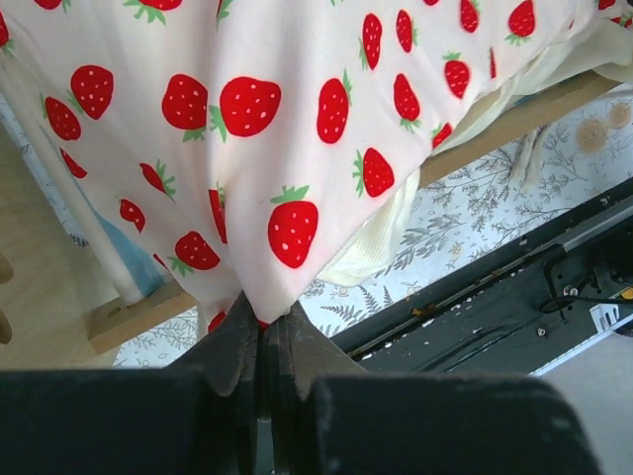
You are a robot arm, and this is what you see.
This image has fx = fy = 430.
The spot at pixel (97, 339) is more remote from the camera than the spot at pixel (255, 375) by 6.8 in.
Of the pair the spot at pixel (535, 145) and the spot at pixel (442, 94), the one farther out is the spot at pixel (535, 145).
Between the spot at pixel (4, 318) and the spot at pixel (523, 168), the object deeper in the scene is the spot at pixel (523, 168).
